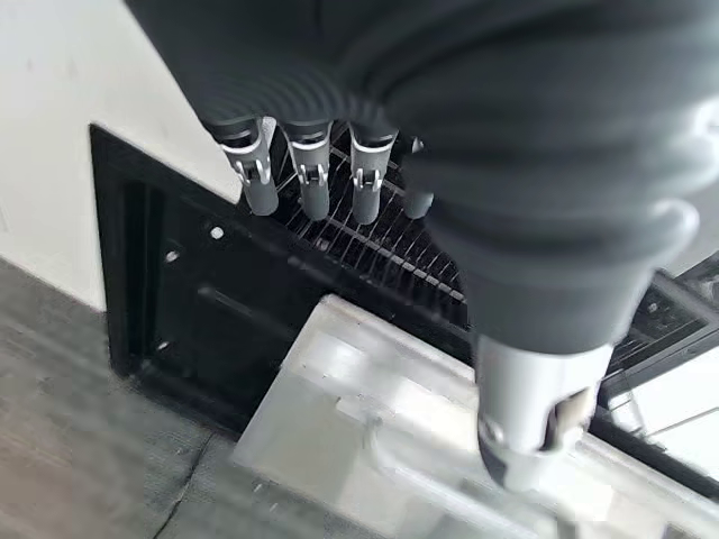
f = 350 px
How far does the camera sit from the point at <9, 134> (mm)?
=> Roughly 447 mm.
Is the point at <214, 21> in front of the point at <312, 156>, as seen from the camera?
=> yes
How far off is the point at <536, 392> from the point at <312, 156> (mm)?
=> About 128 mm.
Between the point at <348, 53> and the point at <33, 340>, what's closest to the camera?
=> The point at <348, 53>, it seems.
